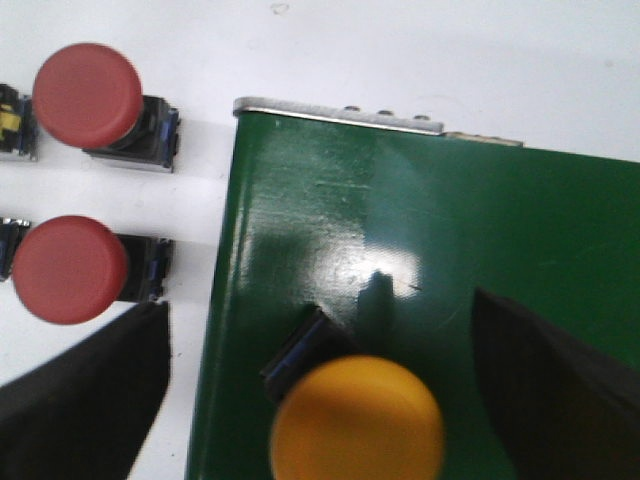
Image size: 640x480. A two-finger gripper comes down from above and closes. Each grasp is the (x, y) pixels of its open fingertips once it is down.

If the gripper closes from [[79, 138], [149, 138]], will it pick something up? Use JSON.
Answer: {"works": false, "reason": "too_narrow"}

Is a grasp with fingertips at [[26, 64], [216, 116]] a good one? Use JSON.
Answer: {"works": true}

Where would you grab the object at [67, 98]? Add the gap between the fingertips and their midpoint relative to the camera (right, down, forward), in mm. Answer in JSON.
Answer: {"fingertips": [[64, 172], [162, 61]], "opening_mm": 61, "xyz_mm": [-86, -42, 206]}

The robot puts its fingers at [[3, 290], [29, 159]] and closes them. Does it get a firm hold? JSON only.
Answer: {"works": false, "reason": "slips"}

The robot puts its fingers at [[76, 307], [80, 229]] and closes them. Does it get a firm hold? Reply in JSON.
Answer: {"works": false, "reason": "too_narrow"}

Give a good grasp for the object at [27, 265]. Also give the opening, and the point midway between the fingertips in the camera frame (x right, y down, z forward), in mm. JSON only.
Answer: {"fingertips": [[96, 195], [100, 343]], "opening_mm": 60, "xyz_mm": [-90, 21, 200]}

